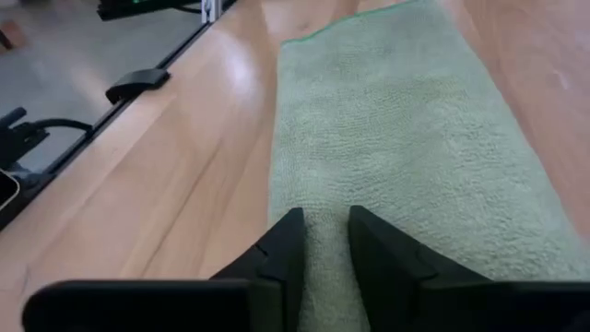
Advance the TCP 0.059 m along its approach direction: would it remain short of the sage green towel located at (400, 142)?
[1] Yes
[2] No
[2]
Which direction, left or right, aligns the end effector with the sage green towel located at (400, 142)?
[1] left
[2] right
[2]
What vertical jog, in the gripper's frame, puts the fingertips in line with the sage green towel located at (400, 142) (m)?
Up by 0.019 m.
